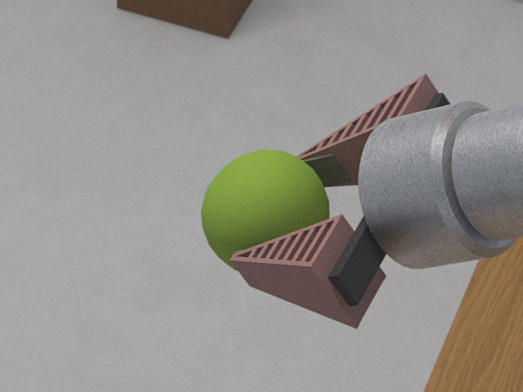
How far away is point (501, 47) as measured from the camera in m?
2.619

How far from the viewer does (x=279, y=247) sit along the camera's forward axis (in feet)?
2.842

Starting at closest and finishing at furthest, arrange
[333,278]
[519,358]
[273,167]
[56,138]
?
[333,278], [273,167], [519,358], [56,138]

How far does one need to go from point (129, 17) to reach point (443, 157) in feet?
6.104

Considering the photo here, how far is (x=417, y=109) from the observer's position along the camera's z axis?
2.926 ft

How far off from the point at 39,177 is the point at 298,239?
1.584m

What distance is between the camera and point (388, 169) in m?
0.826

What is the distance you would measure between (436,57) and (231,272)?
19.58 inches

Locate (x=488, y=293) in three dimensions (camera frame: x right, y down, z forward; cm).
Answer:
(14.8, 6.4, 123.1)

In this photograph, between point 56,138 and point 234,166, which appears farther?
point 56,138

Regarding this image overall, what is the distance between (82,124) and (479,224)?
170.3 cm

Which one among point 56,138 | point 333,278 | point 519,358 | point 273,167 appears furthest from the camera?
point 56,138

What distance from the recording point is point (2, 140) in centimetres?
245.4

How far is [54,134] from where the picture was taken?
2465mm

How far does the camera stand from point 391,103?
35.62 inches

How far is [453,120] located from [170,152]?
5.380ft

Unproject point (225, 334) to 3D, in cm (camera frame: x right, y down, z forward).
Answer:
(-4.2, 16.4, 223.1)

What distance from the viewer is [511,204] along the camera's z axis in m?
0.794

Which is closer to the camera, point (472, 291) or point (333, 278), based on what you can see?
point (333, 278)

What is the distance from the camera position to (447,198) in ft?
2.654

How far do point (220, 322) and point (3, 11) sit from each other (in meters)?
0.650

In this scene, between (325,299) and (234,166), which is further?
(234,166)

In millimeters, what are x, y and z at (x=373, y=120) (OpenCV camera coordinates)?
(54, -36, 905)
